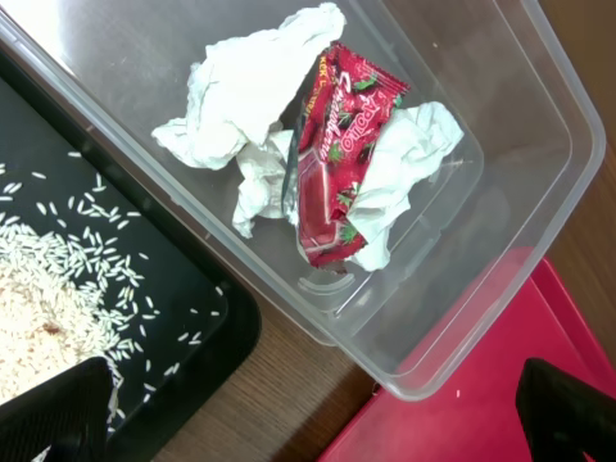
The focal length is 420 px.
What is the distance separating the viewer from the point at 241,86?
215mm

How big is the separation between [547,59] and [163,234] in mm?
231

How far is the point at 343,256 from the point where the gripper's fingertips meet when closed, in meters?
0.12

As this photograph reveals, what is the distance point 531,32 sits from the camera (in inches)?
8.31

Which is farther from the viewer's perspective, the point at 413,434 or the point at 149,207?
the point at 413,434

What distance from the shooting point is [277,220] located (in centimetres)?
26.6

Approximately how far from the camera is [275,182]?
239 millimetres

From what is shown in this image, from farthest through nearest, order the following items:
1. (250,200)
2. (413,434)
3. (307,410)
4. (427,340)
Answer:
(413,434) → (307,410) → (250,200) → (427,340)

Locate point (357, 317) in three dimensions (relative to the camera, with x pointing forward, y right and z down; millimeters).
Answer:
(289, 34, 60)

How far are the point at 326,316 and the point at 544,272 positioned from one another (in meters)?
0.20

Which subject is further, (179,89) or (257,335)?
(257,335)

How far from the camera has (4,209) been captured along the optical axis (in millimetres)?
213

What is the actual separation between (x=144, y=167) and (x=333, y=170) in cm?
10.1

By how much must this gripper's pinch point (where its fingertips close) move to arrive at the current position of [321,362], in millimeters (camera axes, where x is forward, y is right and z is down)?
(193, 8, 57)

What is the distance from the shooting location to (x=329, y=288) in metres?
0.28

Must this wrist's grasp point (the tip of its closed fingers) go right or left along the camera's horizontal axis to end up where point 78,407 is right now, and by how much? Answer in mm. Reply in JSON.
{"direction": "left", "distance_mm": 47}

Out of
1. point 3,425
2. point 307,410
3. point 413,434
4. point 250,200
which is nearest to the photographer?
point 3,425

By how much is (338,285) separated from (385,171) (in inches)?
3.23

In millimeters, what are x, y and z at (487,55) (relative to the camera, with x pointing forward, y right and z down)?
(241, 105, -103)

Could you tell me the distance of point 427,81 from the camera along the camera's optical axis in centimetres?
29.7

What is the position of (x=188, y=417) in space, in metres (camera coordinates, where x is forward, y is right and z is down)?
(0.252, -0.072, 0.113)

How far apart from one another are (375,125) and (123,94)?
144 millimetres

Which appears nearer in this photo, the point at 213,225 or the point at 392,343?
the point at 213,225

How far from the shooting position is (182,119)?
8.67 inches

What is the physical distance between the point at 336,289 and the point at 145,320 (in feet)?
0.40

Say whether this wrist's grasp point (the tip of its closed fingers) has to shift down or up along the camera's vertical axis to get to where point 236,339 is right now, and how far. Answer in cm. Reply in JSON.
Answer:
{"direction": "down", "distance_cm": 3.4}

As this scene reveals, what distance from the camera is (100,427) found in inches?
3.57
